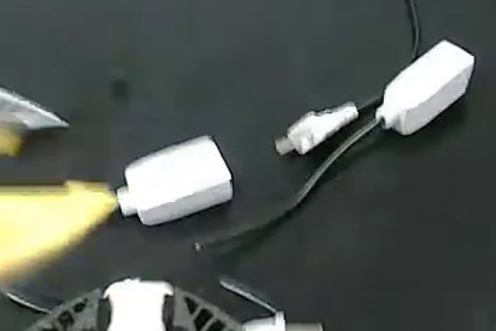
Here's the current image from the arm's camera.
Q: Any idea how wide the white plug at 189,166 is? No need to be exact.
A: 4 cm
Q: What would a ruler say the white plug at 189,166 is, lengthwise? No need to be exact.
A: 6 cm
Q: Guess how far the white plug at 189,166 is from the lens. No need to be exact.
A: 32 cm
